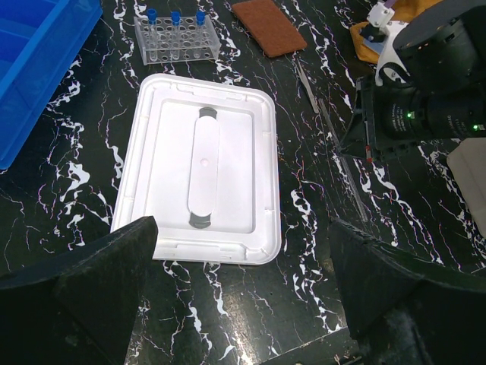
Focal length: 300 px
Operator: How far apart sideways are the gripper tips and the blue bin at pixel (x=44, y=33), and in what direction, in cm? Positive means right.
Robot: -25.7
Operator: What's the horizontal offset of the white plastic lid from the tool tip in this view, in cm? Count right as positive.
Robot: -6.2
Operator: Is the gripper going to be short of the blue bin even after moving 46 centimetres in the direction it points?
Robot: Nope
Operator: Forward distance along the gripper's axis, fingertips to the white plastic lid, in cm?
Robot: 21.4
